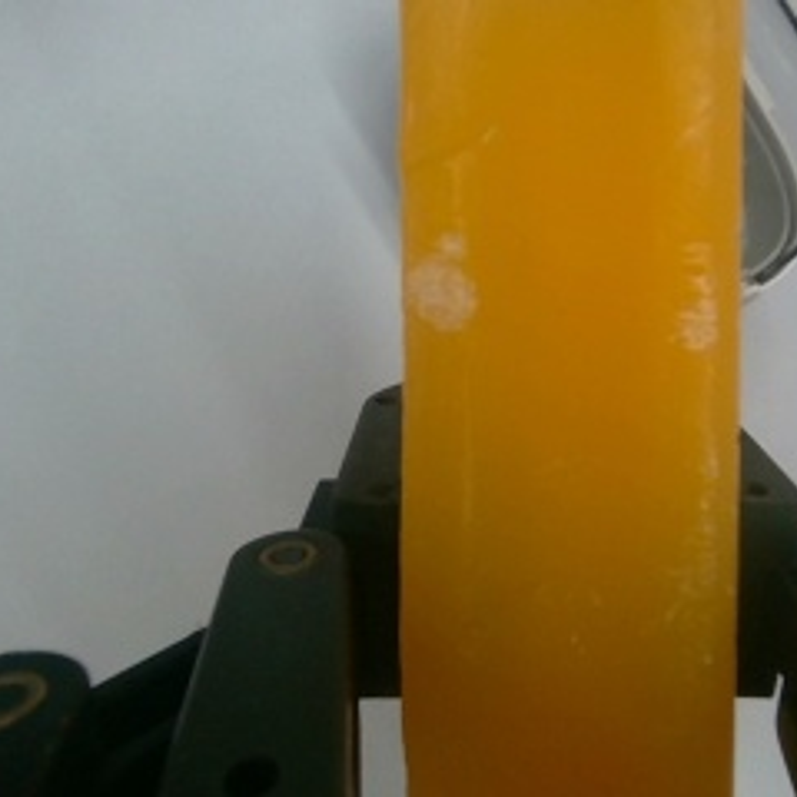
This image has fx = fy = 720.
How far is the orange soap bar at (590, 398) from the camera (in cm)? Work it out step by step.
Real size ≈ 3.2 cm
Opposite edges: (406, 398), (735, 398)
Size in the image = 735 − 406 = 329 px
Depth = focal length × real size ÷ size in the image = 720 × 3.2 ÷ 329 = 7.0 cm
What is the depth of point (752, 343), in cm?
22.1
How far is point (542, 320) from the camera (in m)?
0.068
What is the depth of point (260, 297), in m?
0.208
